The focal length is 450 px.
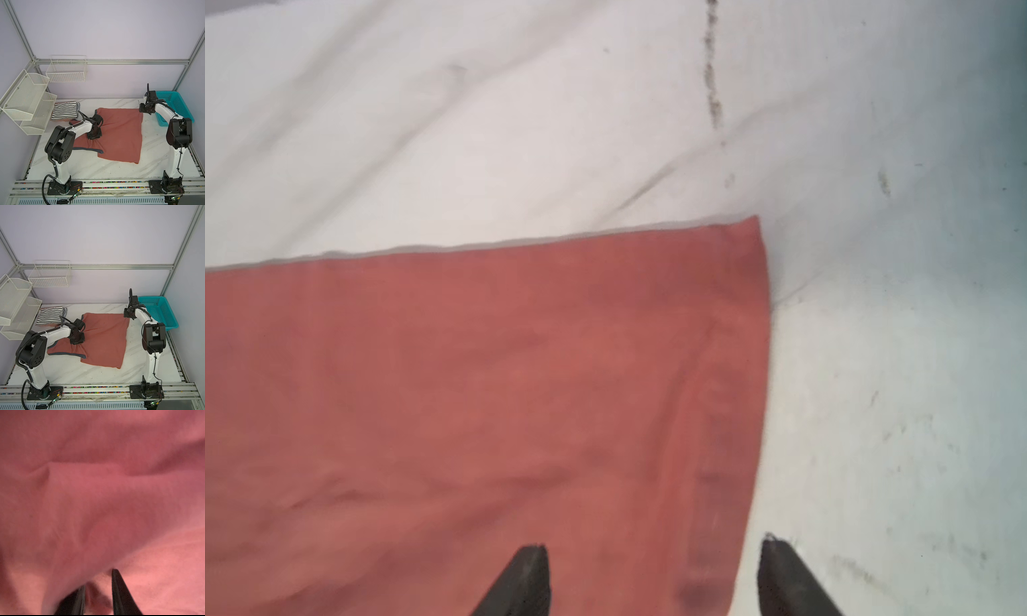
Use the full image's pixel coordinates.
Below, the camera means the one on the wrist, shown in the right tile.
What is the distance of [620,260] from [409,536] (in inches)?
5.71

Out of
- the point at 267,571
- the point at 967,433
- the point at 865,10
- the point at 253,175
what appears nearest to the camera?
the point at 967,433

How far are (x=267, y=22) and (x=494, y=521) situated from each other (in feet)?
0.850

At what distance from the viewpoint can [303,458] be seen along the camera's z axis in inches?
8.60

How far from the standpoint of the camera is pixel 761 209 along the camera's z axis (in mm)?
181

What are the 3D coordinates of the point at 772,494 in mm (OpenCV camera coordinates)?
(61, 68, 171)

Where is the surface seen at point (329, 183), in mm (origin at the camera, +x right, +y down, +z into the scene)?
(-136, -56, 229)

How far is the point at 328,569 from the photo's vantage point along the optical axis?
21.1 cm

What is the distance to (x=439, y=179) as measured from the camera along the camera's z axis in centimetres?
21.5

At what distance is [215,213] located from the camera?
24.2 centimetres

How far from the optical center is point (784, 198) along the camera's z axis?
0.587 feet

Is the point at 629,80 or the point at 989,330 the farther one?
the point at 629,80

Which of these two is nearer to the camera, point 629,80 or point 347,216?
point 629,80

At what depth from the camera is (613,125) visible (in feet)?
0.650

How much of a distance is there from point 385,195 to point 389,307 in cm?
5.0

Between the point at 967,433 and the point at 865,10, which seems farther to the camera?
the point at 865,10

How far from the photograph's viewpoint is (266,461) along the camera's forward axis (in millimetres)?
223

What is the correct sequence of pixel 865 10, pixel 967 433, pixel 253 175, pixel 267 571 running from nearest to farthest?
pixel 967 433
pixel 865 10
pixel 267 571
pixel 253 175

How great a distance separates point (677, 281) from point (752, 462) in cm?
7.4

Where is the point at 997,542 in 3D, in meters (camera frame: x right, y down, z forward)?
(0.138, 0.079, 0.152)

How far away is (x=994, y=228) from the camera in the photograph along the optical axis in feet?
0.526

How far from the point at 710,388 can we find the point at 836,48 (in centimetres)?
14.0

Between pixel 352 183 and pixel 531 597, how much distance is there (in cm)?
20.8
